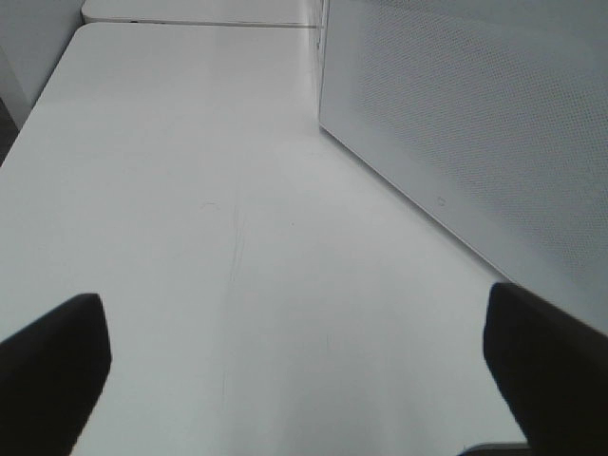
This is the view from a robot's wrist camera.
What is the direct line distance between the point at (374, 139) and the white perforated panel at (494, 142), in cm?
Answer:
~13.7 centimetres
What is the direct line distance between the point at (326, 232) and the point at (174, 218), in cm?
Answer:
~14.7 centimetres
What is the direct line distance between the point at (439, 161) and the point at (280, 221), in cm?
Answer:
~15.6 centimetres
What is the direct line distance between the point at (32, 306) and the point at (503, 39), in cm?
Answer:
~40.9 centimetres
